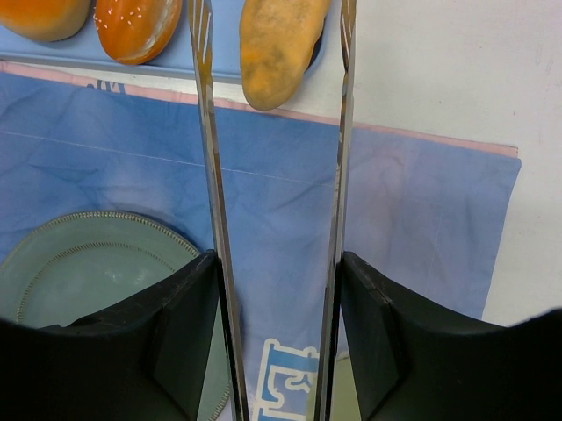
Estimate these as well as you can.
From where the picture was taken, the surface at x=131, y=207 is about twenty-nine centimetres away.
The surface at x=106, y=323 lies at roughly seven centimetres from the camera.
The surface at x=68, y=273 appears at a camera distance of twenty-nine centimetres.
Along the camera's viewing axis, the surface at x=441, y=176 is twenty-eight centimetres out.
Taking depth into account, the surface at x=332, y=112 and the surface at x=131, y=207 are eighteen centimetres apart.
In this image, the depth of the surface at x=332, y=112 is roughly twenty-eight centimetres.
